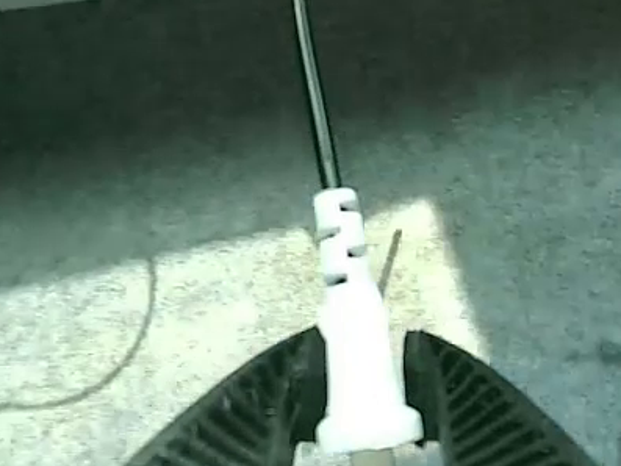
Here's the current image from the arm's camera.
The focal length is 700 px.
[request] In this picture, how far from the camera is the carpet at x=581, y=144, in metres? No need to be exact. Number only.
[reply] 0.32
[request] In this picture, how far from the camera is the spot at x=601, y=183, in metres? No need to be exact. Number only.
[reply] 0.31
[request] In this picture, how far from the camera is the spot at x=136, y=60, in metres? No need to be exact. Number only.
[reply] 0.34
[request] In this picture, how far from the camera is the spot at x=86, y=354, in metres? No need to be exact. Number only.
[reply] 0.31
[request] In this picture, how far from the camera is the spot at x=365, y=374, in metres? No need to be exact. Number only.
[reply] 0.11
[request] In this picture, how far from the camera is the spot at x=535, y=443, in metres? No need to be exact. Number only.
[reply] 0.10
